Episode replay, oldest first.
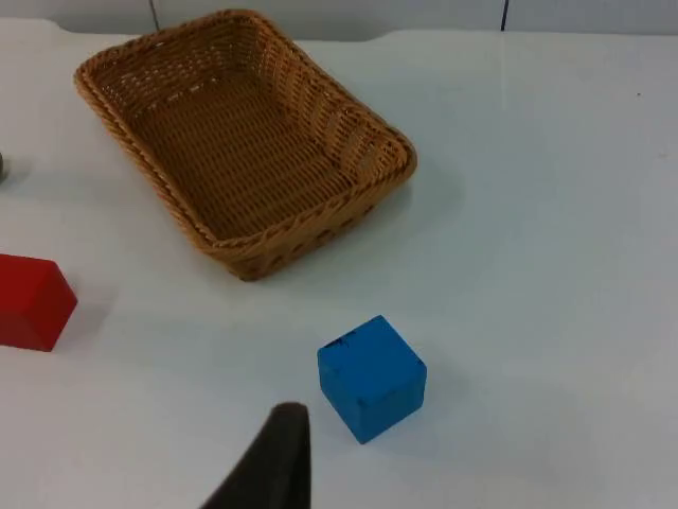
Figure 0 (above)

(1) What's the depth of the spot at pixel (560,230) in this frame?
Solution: 52.8 centimeters
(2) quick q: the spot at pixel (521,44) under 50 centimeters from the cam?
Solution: no
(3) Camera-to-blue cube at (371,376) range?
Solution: 39.1 centimeters
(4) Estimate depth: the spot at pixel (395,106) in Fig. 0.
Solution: 64.0 centimeters
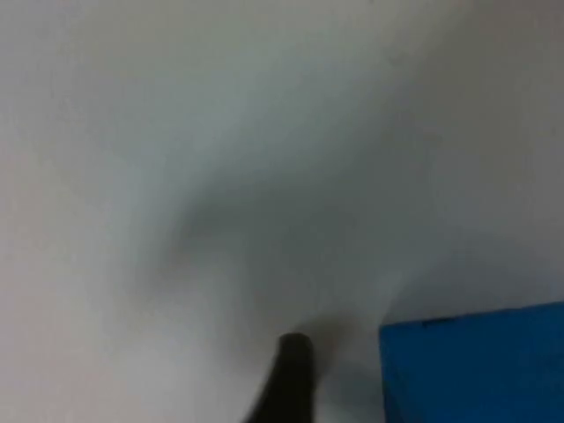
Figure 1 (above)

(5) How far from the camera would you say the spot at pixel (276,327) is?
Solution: 12.0 centimeters
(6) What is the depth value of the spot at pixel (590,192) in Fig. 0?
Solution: 55.4 centimeters
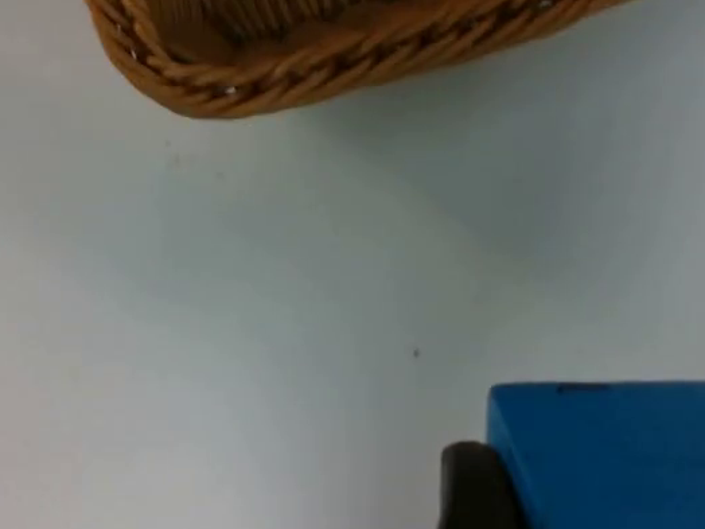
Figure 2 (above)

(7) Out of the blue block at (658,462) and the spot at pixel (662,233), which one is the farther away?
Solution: the spot at pixel (662,233)
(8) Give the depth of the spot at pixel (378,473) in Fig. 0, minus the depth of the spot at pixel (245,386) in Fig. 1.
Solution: 28.0 centimeters
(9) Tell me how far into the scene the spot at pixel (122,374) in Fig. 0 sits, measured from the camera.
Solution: 45.6 centimeters
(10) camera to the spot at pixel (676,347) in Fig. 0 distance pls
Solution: 45.5 centimeters
